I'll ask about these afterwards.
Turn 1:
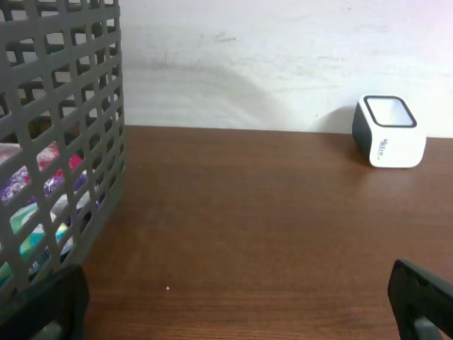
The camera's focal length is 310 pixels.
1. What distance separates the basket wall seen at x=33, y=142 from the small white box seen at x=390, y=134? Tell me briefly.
Around 0.470 metres, point to point.
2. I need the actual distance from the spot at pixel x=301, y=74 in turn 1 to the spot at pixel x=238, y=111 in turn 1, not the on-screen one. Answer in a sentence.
I'd say 0.140 metres.
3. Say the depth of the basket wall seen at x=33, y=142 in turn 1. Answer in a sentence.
It's roughly 0.208 metres from the lens.
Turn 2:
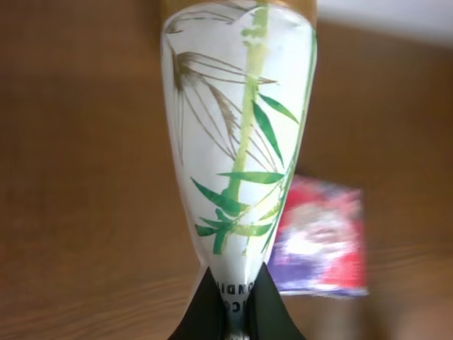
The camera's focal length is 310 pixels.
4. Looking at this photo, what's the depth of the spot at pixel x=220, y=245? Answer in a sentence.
The depth is 0.080 metres.
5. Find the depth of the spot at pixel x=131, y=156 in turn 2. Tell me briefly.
About 0.352 metres.
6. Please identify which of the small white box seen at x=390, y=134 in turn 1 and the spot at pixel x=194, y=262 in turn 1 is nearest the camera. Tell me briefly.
Looks like the spot at pixel x=194, y=262 in turn 1.
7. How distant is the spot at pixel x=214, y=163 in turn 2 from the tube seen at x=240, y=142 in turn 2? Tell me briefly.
Just about 0.009 metres.
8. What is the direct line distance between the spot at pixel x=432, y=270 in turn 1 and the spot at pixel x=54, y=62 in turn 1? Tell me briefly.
About 0.396 metres.
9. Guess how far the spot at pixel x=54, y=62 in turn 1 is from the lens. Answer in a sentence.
I'd say 0.221 metres.
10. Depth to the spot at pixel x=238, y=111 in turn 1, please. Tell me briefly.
Close to 0.614 metres.
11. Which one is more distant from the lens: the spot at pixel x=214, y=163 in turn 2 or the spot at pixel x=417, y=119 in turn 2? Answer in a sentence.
My answer is the spot at pixel x=417, y=119 in turn 2.
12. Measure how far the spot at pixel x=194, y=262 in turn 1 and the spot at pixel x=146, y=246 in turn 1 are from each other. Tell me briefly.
0.058 metres or so.
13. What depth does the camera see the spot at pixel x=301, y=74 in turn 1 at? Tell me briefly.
Roughly 0.567 metres from the viewpoint.
